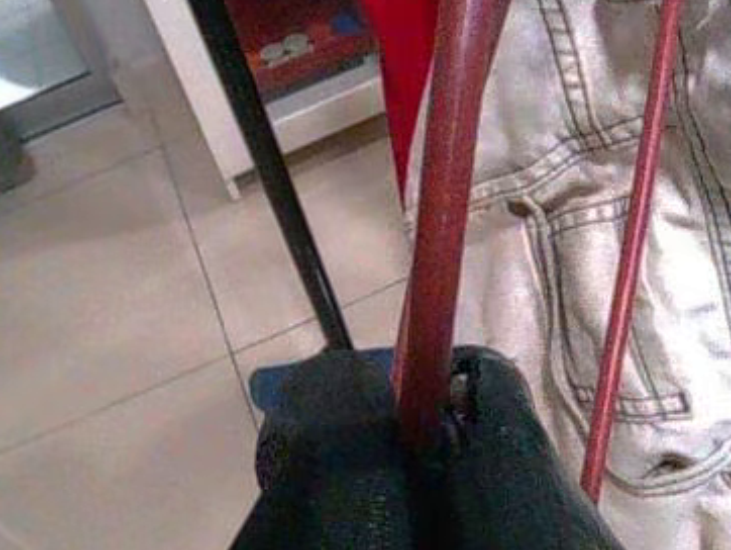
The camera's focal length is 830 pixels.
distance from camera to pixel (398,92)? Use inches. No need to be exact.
28 inches
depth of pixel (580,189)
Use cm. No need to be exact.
31 centimeters
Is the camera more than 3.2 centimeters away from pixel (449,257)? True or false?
true
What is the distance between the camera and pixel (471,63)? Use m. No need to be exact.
0.07 meters
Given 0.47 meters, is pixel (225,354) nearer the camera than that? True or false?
false
